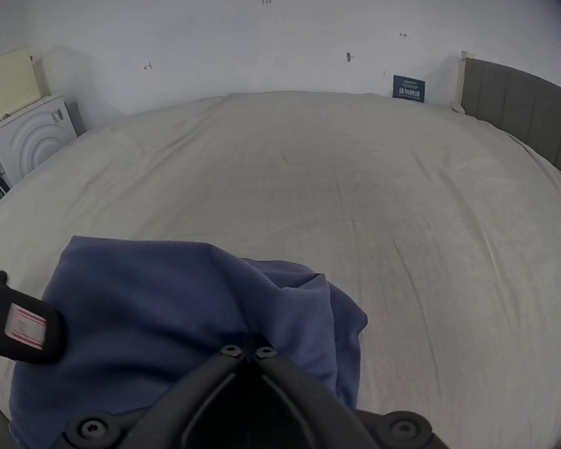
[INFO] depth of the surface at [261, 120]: 18.2 in.
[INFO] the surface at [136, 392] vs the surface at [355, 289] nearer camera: The surface at [136, 392].
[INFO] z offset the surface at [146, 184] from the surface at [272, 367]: 7.9 in.
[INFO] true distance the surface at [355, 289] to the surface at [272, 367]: 3.8 in.
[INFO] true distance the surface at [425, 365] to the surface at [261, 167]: 10.6 in.
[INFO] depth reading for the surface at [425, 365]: 4.2 in.
